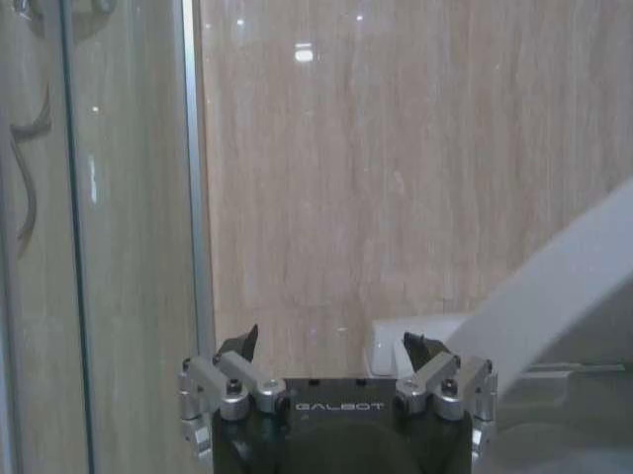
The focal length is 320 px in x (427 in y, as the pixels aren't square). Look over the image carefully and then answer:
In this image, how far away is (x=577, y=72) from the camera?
28.30 inches

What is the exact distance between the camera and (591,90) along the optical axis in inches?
28.20

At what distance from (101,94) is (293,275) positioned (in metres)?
0.527

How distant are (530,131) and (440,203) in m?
0.244

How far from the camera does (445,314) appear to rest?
0.708 metres

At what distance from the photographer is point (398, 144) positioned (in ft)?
2.408

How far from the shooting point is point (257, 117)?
0.734 m

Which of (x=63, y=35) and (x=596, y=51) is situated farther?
(x=596, y=51)

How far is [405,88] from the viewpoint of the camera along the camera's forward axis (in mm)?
735

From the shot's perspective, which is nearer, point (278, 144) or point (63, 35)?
point (63, 35)

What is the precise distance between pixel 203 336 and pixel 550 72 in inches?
35.99

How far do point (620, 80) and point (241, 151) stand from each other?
2.883ft

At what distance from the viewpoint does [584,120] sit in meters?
0.715

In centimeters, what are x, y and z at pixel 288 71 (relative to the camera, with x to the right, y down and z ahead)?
(-6.9, -30.9, 73.7)

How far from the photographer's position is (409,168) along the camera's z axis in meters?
0.731

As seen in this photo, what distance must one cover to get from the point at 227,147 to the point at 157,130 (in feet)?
0.481

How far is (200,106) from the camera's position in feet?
2.345

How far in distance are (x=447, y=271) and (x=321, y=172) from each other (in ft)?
1.089

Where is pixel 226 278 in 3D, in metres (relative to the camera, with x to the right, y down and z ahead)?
(-0.208, 0.053, 0.719)

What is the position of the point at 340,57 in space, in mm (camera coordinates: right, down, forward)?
(53, -334, 738)
